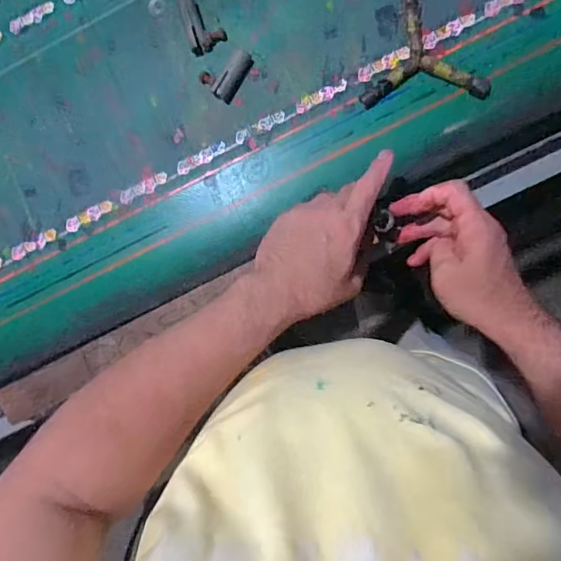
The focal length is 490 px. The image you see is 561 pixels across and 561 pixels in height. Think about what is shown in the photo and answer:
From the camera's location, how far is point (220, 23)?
54.1 centimetres

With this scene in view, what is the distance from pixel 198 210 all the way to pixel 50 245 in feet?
0.614

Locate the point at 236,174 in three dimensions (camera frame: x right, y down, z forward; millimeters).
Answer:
(-51, -123, 556)

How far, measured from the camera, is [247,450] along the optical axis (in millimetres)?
326

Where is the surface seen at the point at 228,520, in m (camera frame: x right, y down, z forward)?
(-0.029, 0.130, 0.276)

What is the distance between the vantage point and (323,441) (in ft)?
1.022

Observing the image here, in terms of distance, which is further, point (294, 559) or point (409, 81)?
point (409, 81)

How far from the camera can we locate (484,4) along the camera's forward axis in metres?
0.519

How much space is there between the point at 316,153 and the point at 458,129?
0.515 ft

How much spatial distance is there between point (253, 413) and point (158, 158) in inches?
13.26

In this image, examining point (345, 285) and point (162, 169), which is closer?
point (345, 285)

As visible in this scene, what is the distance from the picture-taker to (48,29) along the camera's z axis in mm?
564

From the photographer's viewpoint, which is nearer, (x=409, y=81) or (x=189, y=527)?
(x=189, y=527)

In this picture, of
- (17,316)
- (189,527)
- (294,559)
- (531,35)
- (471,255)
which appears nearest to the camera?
(294,559)

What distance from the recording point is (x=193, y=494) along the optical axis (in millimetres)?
301

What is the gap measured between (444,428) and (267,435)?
11.4cm

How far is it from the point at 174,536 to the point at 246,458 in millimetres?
65

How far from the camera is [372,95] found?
53.3 centimetres

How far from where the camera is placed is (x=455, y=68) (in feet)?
1.669

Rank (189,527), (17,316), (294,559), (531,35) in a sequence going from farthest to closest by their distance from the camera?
1. (17,316)
2. (531,35)
3. (189,527)
4. (294,559)

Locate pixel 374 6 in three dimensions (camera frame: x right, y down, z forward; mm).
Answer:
(106, -309, 530)

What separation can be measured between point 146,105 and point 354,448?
1.475ft

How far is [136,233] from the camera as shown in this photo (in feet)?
1.893
